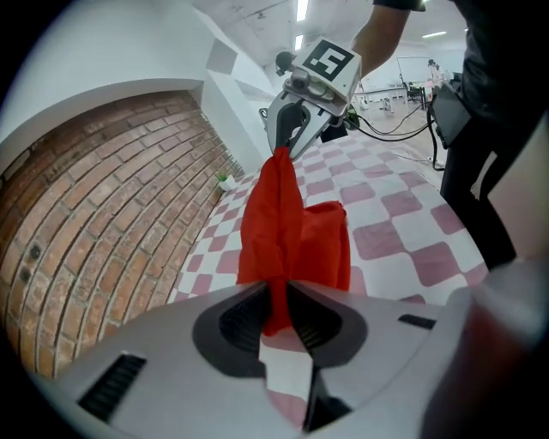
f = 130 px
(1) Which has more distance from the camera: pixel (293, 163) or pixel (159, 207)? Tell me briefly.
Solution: From the camera's viewpoint, the farther of pixel (159, 207) and pixel (293, 163) is pixel (293, 163).
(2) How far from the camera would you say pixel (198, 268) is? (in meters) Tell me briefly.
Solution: Along the camera's viewing axis, pixel (198, 268) is 0.370 m out.
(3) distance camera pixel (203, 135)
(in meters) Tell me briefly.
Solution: Pixel (203, 135) sits 0.664 m from the camera.
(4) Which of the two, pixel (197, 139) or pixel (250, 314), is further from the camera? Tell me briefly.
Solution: Between pixel (197, 139) and pixel (250, 314), the more distant from the lens is pixel (197, 139).
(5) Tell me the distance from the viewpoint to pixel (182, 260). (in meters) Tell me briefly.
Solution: Pixel (182, 260) has a depth from the camera of 0.429 m.
